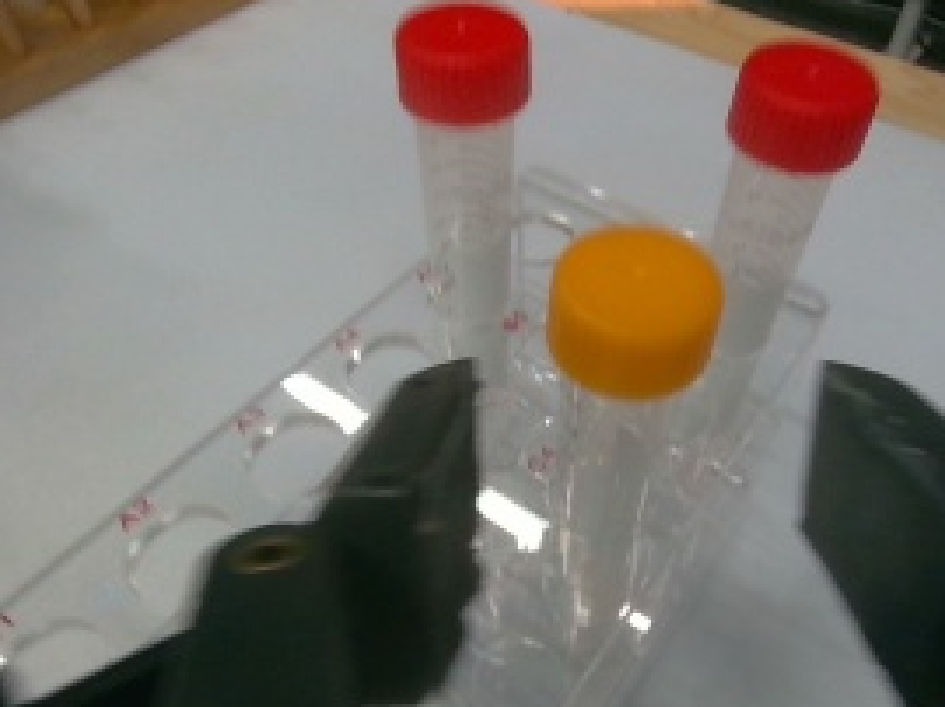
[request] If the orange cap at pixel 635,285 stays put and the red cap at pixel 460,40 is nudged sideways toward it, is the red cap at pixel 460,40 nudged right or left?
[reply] right
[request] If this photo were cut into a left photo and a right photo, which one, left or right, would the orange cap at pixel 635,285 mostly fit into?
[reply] right
